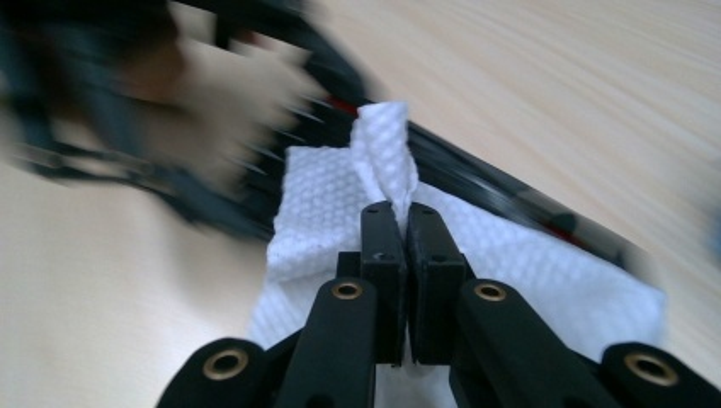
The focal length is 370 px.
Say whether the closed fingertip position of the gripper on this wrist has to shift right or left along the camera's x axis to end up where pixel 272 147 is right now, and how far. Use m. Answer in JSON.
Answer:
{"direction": "left", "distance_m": 0.042}

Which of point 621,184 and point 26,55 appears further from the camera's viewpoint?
point 621,184

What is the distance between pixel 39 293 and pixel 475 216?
0.167 m

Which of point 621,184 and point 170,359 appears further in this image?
point 621,184

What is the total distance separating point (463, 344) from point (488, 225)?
0.134 ft

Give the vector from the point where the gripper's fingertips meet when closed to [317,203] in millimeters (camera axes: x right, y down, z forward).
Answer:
(-22, -7, 2)

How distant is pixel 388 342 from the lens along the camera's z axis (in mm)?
74

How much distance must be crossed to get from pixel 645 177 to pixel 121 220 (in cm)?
24.1

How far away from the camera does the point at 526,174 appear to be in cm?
17.4

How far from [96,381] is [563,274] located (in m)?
0.151

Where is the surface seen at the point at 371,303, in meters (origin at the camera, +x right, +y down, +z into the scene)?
(0.002, 0.017, 0.064)

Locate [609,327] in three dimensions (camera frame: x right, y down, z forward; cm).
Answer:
(5.8, 2.9, 8.6)

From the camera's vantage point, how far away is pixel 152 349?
5.14 inches

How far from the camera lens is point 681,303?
0.134 meters

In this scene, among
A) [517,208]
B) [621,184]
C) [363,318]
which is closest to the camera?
[363,318]

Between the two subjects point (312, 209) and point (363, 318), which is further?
point (312, 209)

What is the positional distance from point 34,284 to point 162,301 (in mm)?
55

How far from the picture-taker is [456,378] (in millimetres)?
71

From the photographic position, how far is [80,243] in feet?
0.520

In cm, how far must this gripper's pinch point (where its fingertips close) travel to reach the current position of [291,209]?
3.0

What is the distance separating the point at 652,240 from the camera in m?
0.150

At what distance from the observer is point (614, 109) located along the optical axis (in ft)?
0.656

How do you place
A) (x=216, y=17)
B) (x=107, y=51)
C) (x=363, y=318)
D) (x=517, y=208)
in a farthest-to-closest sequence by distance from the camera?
(x=216, y=17) > (x=107, y=51) > (x=517, y=208) > (x=363, y=318)

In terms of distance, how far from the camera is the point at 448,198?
10.8 centimetres

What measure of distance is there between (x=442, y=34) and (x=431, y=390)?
0.769 feet

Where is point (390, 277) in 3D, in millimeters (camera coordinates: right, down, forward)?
(6, 15, 73)

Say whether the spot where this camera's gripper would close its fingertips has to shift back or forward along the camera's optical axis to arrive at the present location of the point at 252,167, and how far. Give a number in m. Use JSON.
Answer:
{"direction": "forward", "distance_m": 0.024}
